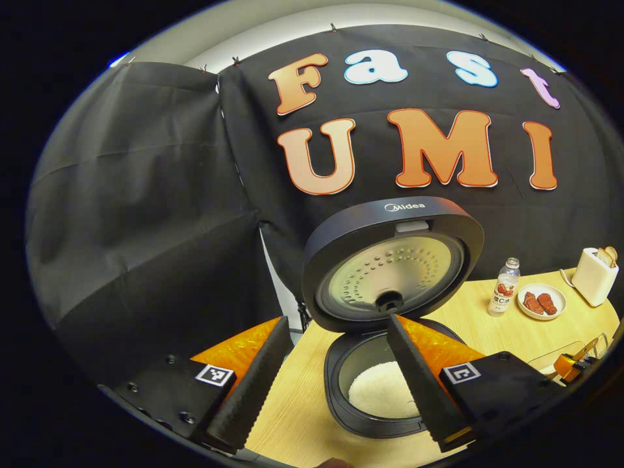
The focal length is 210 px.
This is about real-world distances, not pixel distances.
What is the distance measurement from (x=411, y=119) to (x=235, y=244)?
90.0 centimetres

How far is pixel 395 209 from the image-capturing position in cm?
18.0

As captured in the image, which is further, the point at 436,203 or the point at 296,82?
the point at 296,82

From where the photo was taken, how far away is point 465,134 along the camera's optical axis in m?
0.454

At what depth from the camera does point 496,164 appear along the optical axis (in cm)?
42.5

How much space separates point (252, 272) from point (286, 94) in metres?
0.968

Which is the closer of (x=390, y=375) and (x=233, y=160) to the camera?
(x=390, y=375)

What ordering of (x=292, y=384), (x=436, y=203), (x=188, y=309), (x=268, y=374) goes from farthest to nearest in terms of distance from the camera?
(x=188, y=309), (x=292, y=384), (x=436, y=203), (x=268, y=374)

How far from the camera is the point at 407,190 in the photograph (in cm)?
64.2

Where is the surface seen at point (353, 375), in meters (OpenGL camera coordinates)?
(0.067, -0.292, -0.290)

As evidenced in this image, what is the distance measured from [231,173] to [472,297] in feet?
3.856

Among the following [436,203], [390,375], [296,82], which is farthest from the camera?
[296,82]

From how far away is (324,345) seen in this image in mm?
520

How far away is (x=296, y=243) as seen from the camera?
107.2 cm

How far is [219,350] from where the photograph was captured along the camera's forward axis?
0.090 meters

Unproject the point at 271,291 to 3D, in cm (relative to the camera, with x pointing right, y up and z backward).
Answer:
(-23.4, -36.5, -111.6)

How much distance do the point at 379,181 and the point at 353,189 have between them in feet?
0.356

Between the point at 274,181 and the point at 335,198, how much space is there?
338 millimetres

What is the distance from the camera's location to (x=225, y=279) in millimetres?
806

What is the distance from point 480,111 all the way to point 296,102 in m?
0.719

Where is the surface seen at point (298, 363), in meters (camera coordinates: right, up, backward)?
(-0.048, -0.396, -0.463)

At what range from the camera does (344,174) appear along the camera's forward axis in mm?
749

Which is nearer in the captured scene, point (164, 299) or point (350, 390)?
point (350, 390)
